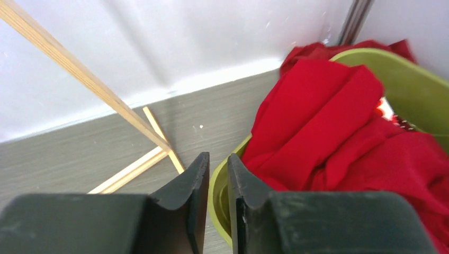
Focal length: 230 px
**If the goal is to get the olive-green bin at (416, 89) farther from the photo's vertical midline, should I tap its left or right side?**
left

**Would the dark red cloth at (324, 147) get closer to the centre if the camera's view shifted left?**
no

